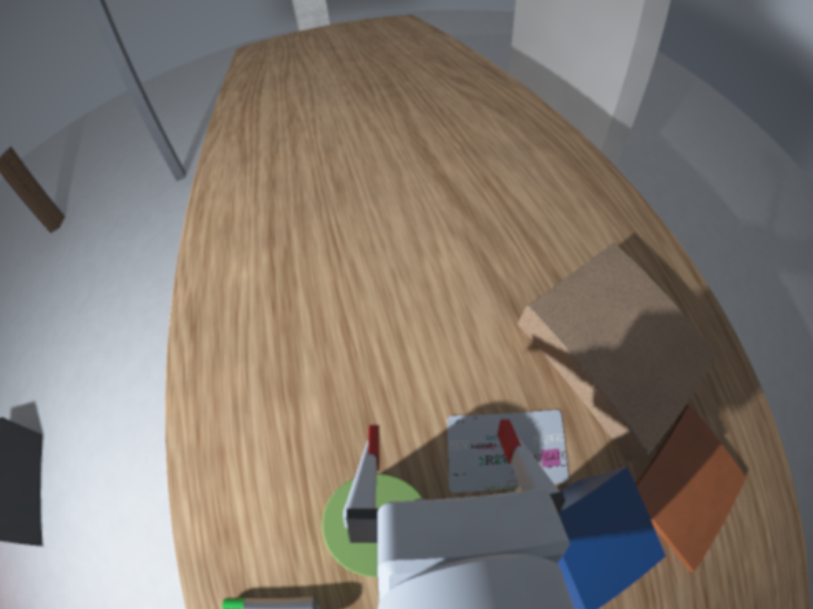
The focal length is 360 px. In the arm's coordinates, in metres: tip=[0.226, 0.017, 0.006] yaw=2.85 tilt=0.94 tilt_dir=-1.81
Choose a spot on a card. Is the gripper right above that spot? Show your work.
Card: pixel (485, 454)
Spot straight below the gripper: (433, 450)
Offset right in the image ~ 0.036 m
Offset up in the image ~ -0.006 m
Image right, in the arm's axes = (cos(yaw), sin(yaw)) = (cos(2.85), sin(2.85)) = (-0.958, 0.287)
Image up, in the arm's axes = (-sin(yaw), cos(yaw)) = (-0.287, -0.958)
Move = offset right * image right + offset up * image up = 0.036 * (-0.958, 0.287) + (-0.006) * (-0.287, -0.958) = (-0.033, 0.016) m
New position = tip + move = (0.226, 0.017) + (-0.033, 0.016) = (0.193, 0.033) m
Length of the move = sqrt((-0.033)**2 + 0.016**2) = 0.037 m
Lined up (within 0.02 m)? 0.037 >= 0.02, so no
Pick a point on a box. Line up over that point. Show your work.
Box: pixel (621, 347)
Spot straight below the gripper: (433, 450)
Offset right in the image ~ 0.147 m
Offset up in the image ~ 0.055 m
Image right, in the arm's axes = (cos(yaw), sin(yaw)) = (cos(2.85), sin(2.85)) = (-0.958, 0.287)
Image up, in the arm's axes = (-sin(yaw), cos(yaw)) = (-0.287, -0.958)
Move = offset right * image right + offset up * image up = 0.147 * (-0.958, 0.287) + 0.055 * (-0.287, -0.958) = (-0.157, -0.011) m
New position = tip + move = (0.226, 0.017) + (-0.157, -0.011) = (0.069, 0.006) m
Length of the move = sqrt((-0.157)**2 + (-0.011)**2) = 0.157 m
Already lined up (within 0.02 m)? 0.157 >= 0.02, so no
